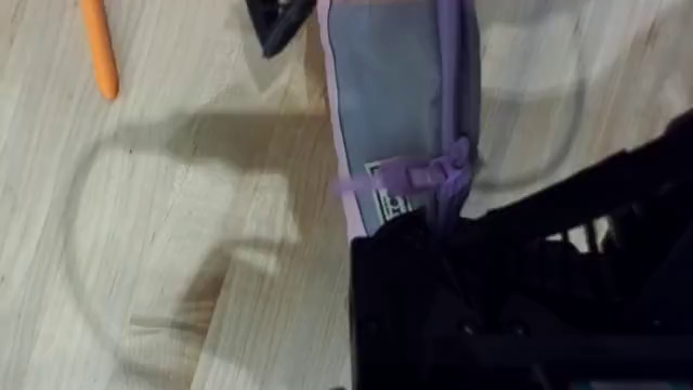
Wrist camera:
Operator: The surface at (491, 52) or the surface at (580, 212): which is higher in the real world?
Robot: The surface at (580, 212).
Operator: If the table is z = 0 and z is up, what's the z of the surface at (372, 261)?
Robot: 139 mm.
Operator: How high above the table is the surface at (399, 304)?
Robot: 156 mm.
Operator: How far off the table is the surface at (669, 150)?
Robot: 190 mm.
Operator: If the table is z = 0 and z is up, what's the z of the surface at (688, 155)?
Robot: 193 mm.
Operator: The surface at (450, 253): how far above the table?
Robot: 145 mm.
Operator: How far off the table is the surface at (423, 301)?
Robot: 157 mm.
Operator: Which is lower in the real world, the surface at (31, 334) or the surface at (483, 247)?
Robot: The surface at (31, 334).
